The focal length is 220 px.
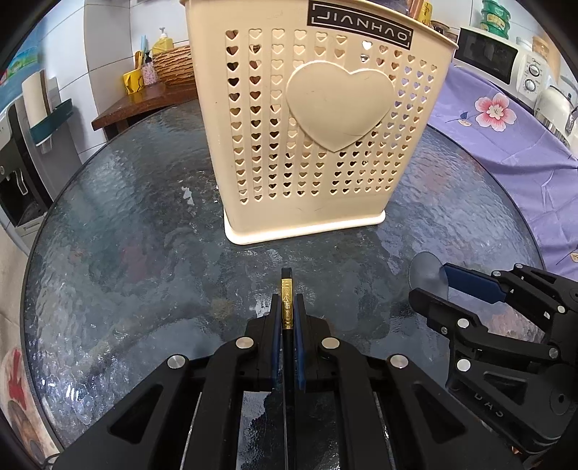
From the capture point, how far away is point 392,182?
149 mm

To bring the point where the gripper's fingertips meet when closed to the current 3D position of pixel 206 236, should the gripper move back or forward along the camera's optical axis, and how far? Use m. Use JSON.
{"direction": "forward", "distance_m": 0.036}

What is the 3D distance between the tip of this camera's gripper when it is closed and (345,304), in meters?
0.039

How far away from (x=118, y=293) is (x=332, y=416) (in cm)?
16.9

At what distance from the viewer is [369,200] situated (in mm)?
160

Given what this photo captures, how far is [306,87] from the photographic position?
0.082m

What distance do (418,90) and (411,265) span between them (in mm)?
127

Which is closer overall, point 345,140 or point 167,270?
point 345,140

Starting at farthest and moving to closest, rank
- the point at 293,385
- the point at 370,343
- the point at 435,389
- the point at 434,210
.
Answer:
the point at 434,210 > the point at 370,343 > the point at 293,385 > the point at 435,389

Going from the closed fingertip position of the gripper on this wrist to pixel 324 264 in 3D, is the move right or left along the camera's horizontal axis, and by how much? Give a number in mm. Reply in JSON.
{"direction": "right", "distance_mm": 25}

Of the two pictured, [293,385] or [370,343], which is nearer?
[293,385]

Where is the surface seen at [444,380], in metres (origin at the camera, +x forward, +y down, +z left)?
(0.103, 0.095, -0.108)

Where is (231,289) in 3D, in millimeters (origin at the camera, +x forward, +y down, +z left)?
(142, 30, 38)

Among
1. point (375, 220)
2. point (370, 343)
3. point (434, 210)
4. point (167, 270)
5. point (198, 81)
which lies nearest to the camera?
point (198, 81)

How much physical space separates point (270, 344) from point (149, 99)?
2.423 feet

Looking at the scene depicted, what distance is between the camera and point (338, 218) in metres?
0.169

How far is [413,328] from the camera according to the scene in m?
0.129

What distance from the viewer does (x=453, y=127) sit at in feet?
1.554

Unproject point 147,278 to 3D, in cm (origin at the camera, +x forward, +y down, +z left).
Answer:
(14.0, 2.6, 10.6)

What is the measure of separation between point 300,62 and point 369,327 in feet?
0.496

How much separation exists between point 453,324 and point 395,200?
146 mm

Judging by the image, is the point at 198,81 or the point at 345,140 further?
the point at 345,140

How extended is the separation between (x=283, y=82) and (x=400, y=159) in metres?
0.096

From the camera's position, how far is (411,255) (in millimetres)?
167

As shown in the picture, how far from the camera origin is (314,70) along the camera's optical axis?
75 millimetres

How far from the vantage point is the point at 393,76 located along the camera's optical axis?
3.17 inches

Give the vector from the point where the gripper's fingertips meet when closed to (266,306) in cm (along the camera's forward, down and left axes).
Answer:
(0.6, 0.5, 1.4)
